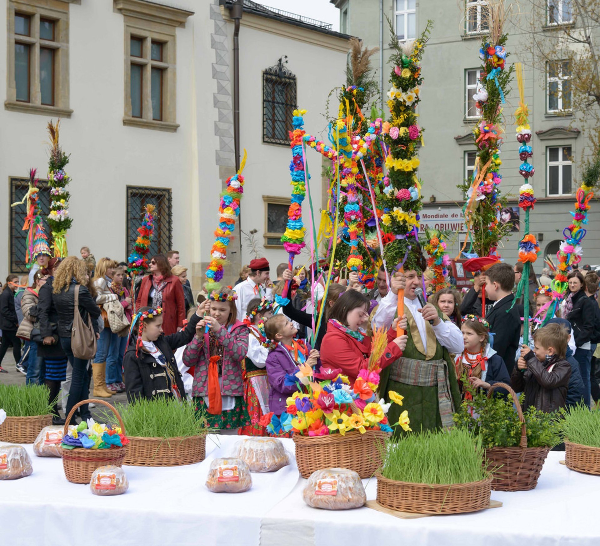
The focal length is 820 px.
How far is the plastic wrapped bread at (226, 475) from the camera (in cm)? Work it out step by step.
Opposite edges: (206, 481), (251, 481)
Actual size ≈ 17.1 cm
Size in pixels = 251 - 206 = 45 px
Depth = focal length · actual size / size in pixels = 820 · 17.1 / 45 = 311.6 cm
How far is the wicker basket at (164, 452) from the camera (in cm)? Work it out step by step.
Opposite edges: (125, 452), (205, 449)
Actual size ≈ 34.8 cm
Size in pixels = √((205 - 125)² + (452 - 449)²) = 80 px
Depth = focal length · actual size / size in pixels = 820 · 34.8 / 80 = 356.7 cm
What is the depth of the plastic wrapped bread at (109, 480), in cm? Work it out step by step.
Opposite edges: (89, 482), (128, 482)
Actual size ≈ 14.4 cm
Size in pixels = 128 - 89 = 39 px
Depth = focal length · actual size / size in pixels = 820 · 14.4 / 39 = 302.8 cm
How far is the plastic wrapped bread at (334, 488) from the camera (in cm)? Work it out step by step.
Opposite edges: (302, 494), (364, 490)
Actual size ≈ 21.4 cm
Size in pixels = √((364 - 302)² + (494 - 490)²) = 62 px
Depth = focal length · actual size / size in pixels = 820 · 21.4 / 62 = 283.0 cm
